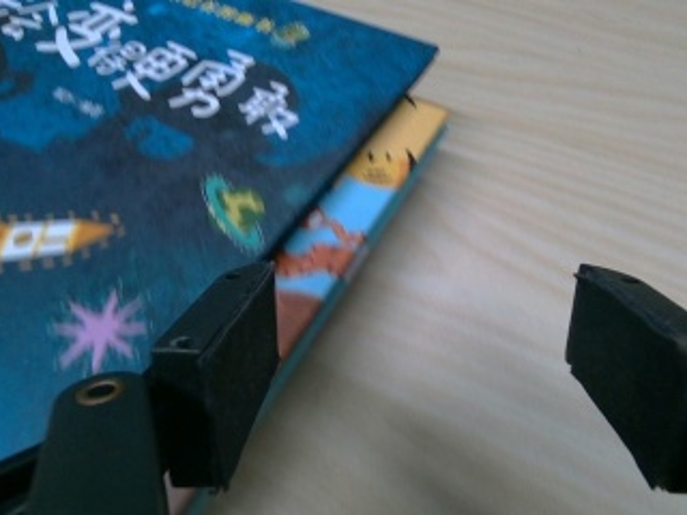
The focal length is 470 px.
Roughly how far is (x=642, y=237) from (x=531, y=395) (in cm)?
7.8

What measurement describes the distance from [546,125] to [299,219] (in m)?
0.127

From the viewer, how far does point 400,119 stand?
6.49 inches

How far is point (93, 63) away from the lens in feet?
0.552

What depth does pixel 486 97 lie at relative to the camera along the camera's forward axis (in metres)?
0.212

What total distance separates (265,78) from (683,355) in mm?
143

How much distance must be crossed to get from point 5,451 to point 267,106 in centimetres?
10.9

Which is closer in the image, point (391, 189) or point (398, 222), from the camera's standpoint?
point (391, 189)

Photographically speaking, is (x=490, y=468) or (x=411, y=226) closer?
(x=490, y=468)

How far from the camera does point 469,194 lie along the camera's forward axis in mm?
183

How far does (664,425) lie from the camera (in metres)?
0.068

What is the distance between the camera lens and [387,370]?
14.8 cm

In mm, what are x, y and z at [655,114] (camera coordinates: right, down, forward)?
(139, -64, 197)

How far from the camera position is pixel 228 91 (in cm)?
15.3

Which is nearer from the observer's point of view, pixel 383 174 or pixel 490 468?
pixel 490 468

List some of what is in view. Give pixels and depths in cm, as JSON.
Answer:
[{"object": "top book", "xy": [138, 162], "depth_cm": 12.8}]

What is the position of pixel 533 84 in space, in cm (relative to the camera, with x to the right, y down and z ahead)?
(9.0, -8.2, 21.4)

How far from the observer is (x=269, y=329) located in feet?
0.291
